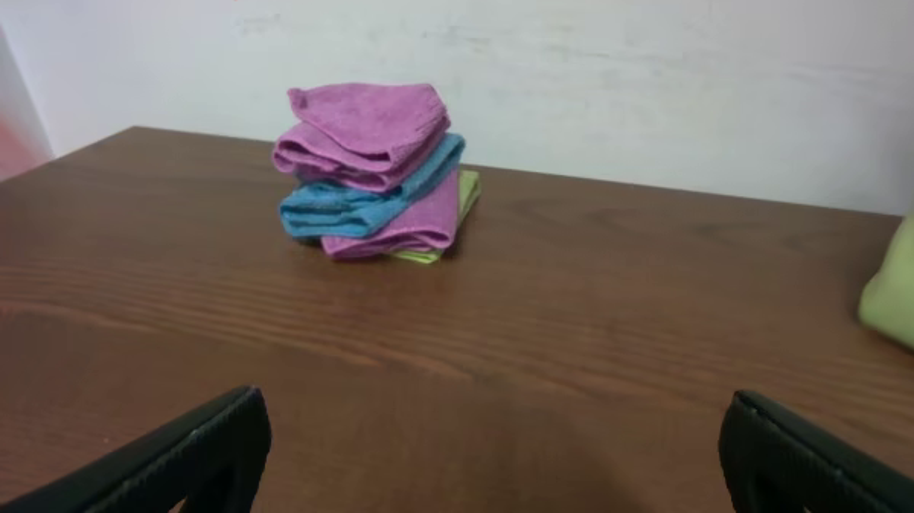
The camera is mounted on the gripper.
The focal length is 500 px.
1. Relative to where the hand is now, is the light-blue soft cloth at (326, 209) left or right? Answer in a sentence.
Pretty sure it's left.
2. The purple soft cloth at (421, 230): how far in front of the fingers, along the direction the hand points? I need it in millimeters. Tell me briefly.
Roughly 299 millimeters.
3. The purple soft cloth at (421, 230), relative to the gripper: left side or right side? Tell me briefly.
Should be left.
4. What forward advance puts the fingertips level with the light-blue soft cloth at (326, 209)? I need it in millimeters. Tell me briefly.
Roughly 304 millimeters.
